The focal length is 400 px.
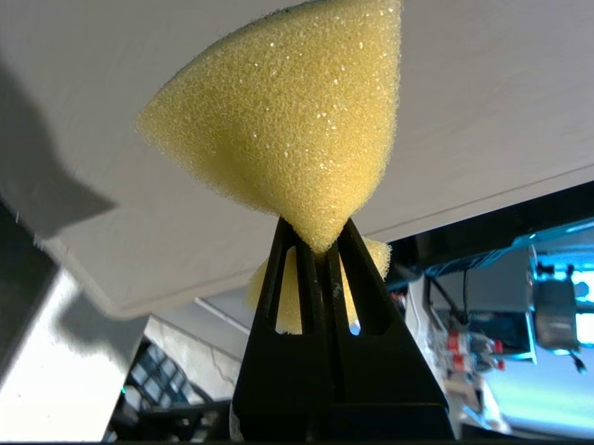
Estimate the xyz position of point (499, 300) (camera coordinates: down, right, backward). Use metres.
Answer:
(0.223, 0.577, -1.162)

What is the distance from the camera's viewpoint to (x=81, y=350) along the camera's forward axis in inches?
12.66

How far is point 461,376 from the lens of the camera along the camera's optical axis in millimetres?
1419

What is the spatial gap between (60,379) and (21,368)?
0.034 meters

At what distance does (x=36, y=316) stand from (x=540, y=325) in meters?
1.457

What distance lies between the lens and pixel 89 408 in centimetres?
32.2

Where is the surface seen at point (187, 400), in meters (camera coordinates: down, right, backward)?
(0.485, -0.296, -1.077)

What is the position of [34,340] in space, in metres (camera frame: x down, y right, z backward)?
(0.087, -0.194, -0.289)

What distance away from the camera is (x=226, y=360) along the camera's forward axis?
5.182ft

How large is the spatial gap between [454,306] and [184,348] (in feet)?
3.042

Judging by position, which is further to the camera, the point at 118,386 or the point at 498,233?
the point at 498,233

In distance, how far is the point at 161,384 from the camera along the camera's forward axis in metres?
1.011

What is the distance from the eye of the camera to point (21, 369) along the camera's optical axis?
0.280 metres

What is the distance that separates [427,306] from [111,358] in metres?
1.101

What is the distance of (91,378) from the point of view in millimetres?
327

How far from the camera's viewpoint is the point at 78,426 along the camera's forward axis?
1.027 feet

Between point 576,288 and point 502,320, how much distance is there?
349mm

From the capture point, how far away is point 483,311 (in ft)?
3.877

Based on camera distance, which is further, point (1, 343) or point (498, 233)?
point (498, 233)

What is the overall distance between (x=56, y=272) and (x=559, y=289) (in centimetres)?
148.7
